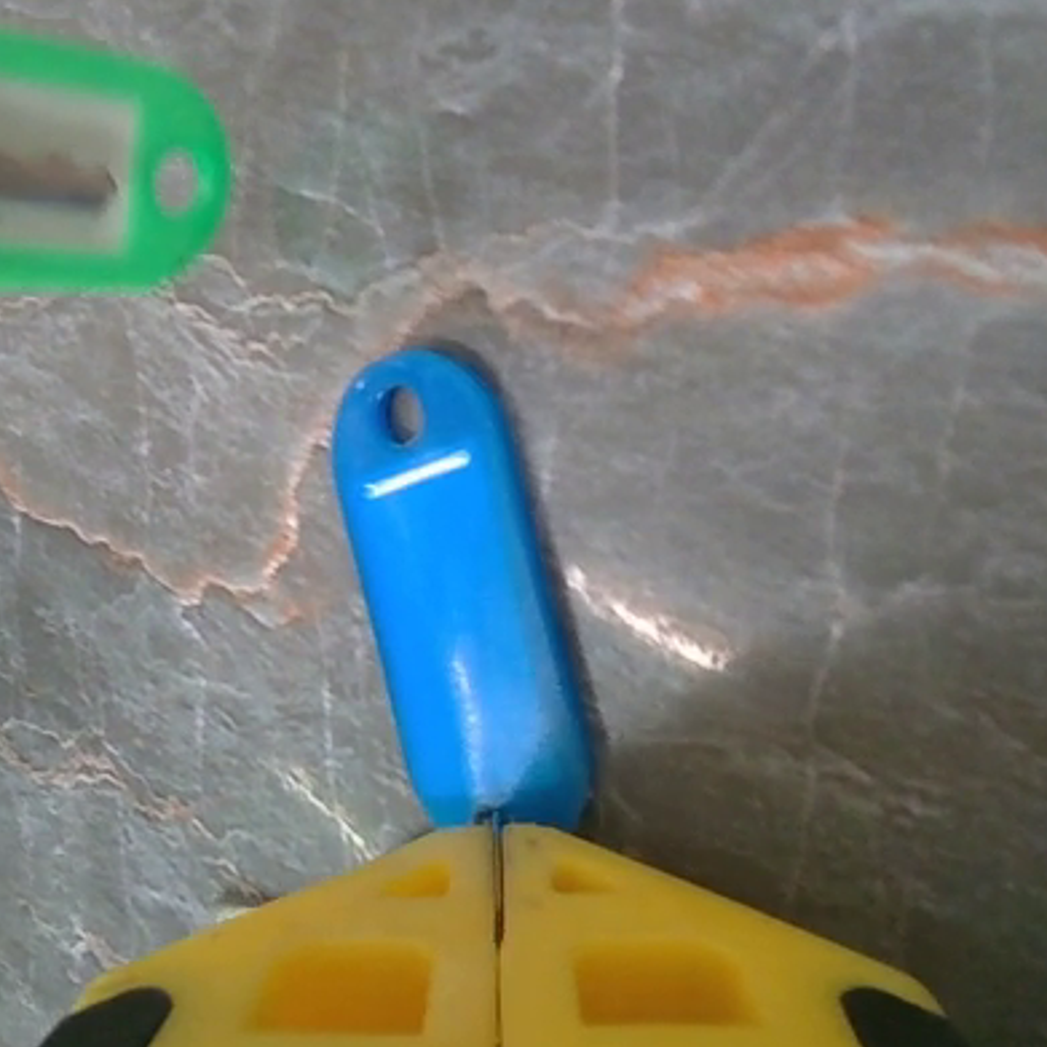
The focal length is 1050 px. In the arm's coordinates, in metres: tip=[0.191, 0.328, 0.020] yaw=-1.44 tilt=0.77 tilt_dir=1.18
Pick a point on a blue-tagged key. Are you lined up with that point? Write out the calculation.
Blue-tagged key: pixel (459, 595)
Going straight down, the gripper lands at: (543, 854)
Error right in the image ≈ -0.006 m
Error up in the image ≈ 0.025 m
Image right, in the arm's axes = (cos(yaw), sin(yaw)) = (cos(-1.44), sin(-1.44)) = (0.130, -0.991)
Image up, in the arm's axes = (-sin(yaw), cos(yaw)) = (0.991, 0.130)
Move = error right × image right + error up × image up = -0.006 × (0.130, -0.991) + 0.025 × (0.991, 0.130) = (0.024, 0.009) m
Goal = tip + move = (0.191, 0.328) + (0.024, 0.009) = (0.215, 0.337) m
Length of the move = √(0.024² + 0.009²) = 0.026 m
Lined up (within 0.02 m)? 0.026 ≥ 0.02, so no
